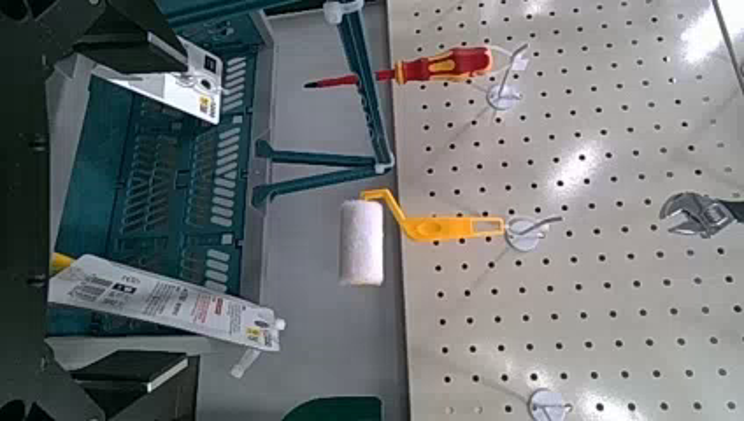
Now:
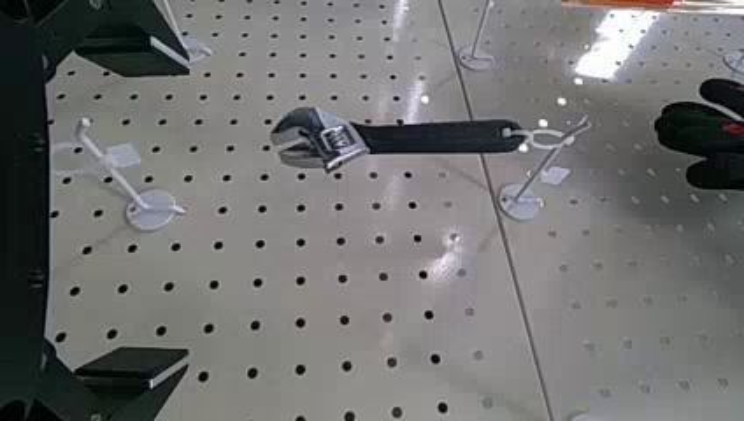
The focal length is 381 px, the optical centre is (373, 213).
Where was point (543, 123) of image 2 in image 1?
out of view
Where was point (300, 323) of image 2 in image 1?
[642, 312]
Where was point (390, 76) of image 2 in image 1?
[675, 101]
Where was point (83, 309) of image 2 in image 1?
[503, 302]
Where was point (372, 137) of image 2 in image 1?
[738, 209]
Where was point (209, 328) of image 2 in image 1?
[582, 315]
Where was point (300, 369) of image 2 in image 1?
[648, 341]
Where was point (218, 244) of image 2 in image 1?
[572, 258]
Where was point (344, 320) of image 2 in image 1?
[673, 310]
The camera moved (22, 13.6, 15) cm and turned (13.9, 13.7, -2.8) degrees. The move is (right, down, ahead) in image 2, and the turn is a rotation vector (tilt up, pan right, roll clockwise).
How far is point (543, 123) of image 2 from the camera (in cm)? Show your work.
Same point in image 1: out of view, so can't triangulate
Depth: about 36.1 cm
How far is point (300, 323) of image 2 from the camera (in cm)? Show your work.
Same point in image 1: (642, 312)
Lens distortion: small
Without the rotation = (642, 312) rotated by (-13.9, -13.7, 2.8) degrees = (534, 410)
Shift in x = 534 - 300 = 234 px
Pixels from centre = 534 - 373 = 161 px
Depth = (focal length * move right - pixels from centre * move ahead) / shift = (381 * 22 - 161 * 15) / 234 = (8382 - 2415) / 234 = 5967 / 234 = 25.5 cm
